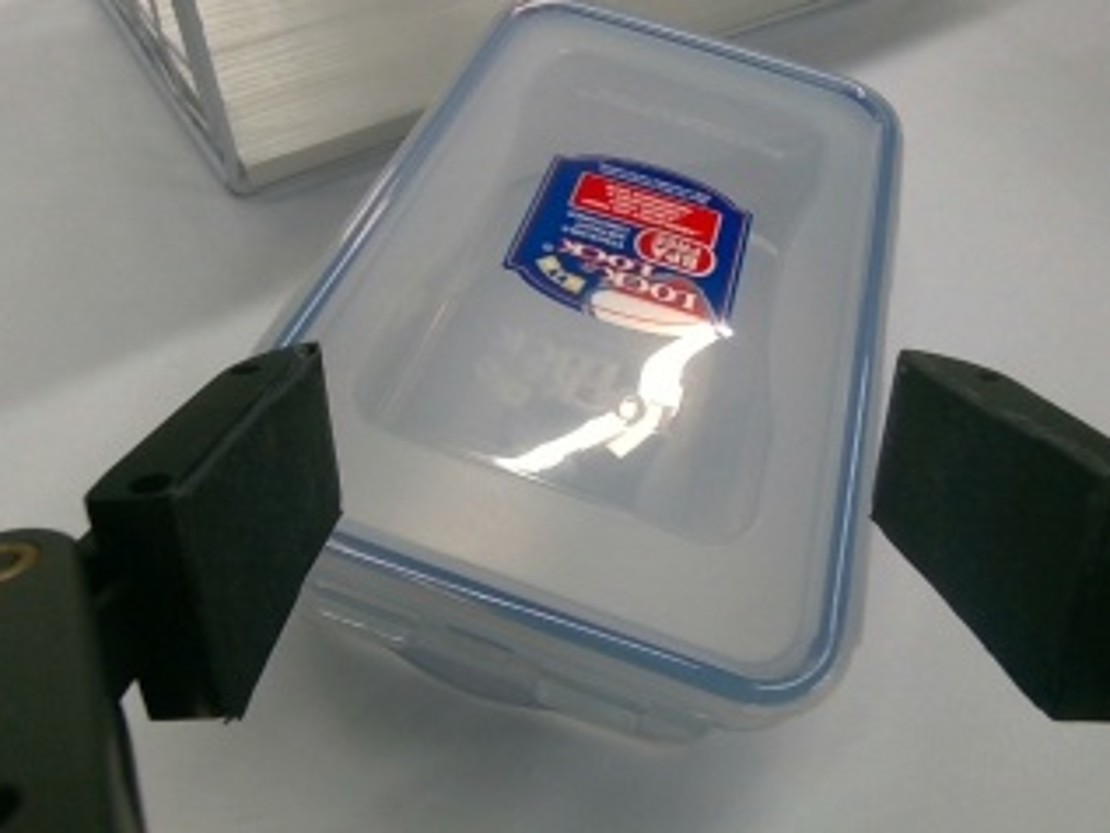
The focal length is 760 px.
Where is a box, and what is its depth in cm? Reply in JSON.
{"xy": [302, 75], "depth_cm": 28.9}
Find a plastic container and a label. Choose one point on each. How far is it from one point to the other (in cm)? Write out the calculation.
Plastic container: at (590, 313), depth ~ 15.9 cm
Label: at (632, 243), depth ~ 17.1 cm
Difference in the image plane ~ 2.0 cm
Depth difference = 17.1 - 15.9 = 1.2 cm
Distance = sqrt(difference in the image plane**2 + depth difference**2) = sqrt(2.0**2 + 1.2**2) = 2.3 cm
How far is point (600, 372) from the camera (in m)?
0.152
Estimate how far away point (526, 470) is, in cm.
13.9
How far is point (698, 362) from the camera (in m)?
0.157
